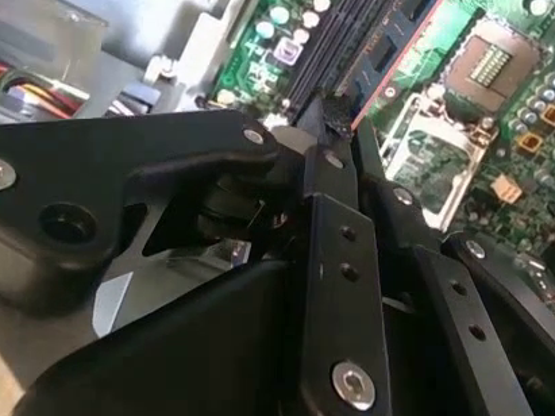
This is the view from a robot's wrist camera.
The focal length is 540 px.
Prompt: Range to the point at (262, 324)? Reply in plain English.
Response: About 3.1in.

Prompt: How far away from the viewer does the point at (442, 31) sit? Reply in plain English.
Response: Maybe 9.9in.

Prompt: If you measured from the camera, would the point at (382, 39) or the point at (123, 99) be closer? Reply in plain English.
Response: The point at (382, 39), I think.

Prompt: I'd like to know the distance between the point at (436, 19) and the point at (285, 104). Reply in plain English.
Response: That's roughly 3.4in.

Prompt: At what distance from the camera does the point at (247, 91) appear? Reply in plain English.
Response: About 10.7in from the camera.

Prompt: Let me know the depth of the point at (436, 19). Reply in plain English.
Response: Around 9.8in.

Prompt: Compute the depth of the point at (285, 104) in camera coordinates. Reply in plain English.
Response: 10.6in, roughly.

